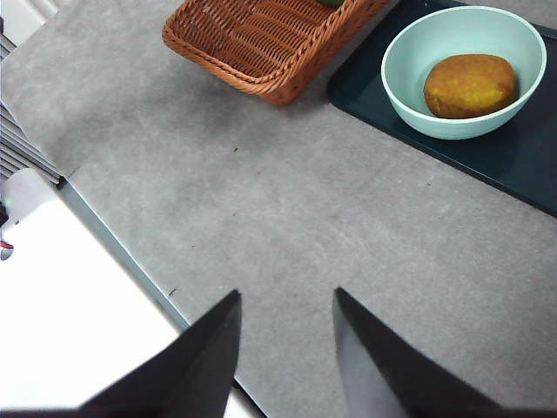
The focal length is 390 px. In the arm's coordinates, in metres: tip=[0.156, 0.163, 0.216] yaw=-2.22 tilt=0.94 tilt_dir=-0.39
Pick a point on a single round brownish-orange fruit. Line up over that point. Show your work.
Single round brownish-orange fruit: at (470, 84)
Where the gripper would land: (374, 379)
Error right in the image ≈ 0.104 m
Error up in the image ≈ 0.204 m
Image right, in the arm's axes = (cos(yaw), sin(yaw)) = (cos(-2.22), sin(-2.22)) = (-0.605, -0.797)
Image up, in the arm's axes = (-sin(yaw), cos(yaw)) = (0.797, -0.605)
Move = error right · image right + error up · image up = 0.104 · (-0.605, -0.797) + 0.204 · (0.797, -0.605) = (0.100, -0.206) m
Target = tip + move = (0.156, 0.163) + (0.100, -0.206) = (0.256, -0.043) m
Distance to move = √(0.100² + (-0.206)²) = 0.229 m
Lined up to begin with (within 0.02 m)? 0.229 ≥ 0.02, so no
